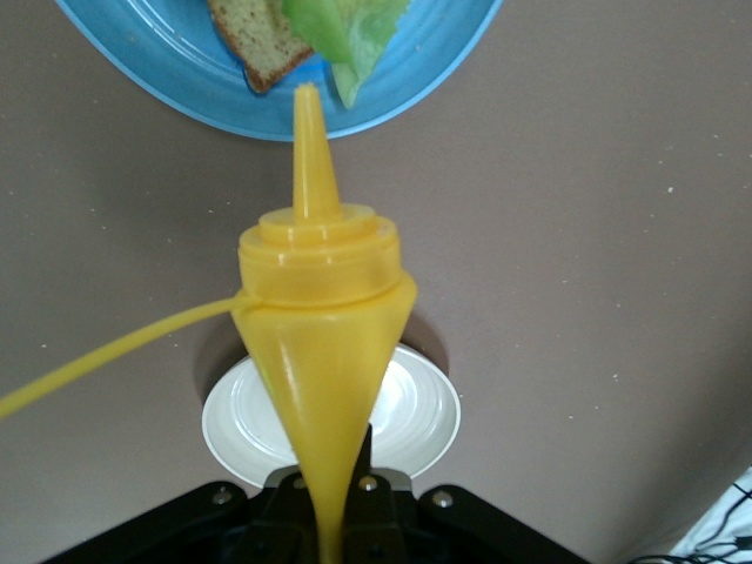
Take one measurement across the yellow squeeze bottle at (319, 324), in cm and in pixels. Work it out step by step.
Physical size: about 3.8 cm
Edges: (250, 305), (395, 346)
Size in the image = sqrt((395 - 250)^2 + (346 - 305)^2) = 151 px
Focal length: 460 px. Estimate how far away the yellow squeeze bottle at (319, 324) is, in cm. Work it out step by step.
Distance = focal length * physical size / size in the image = 460 * 3.8 / 151 = 11.6 cm
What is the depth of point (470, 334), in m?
0.343
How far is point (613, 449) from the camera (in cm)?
44.4
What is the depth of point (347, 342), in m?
0.111
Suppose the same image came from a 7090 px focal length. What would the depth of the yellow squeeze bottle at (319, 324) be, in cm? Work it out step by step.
Distance = focal length * physical size / size in the image = 7090 * 3.8 / 151 = 178.4 cm
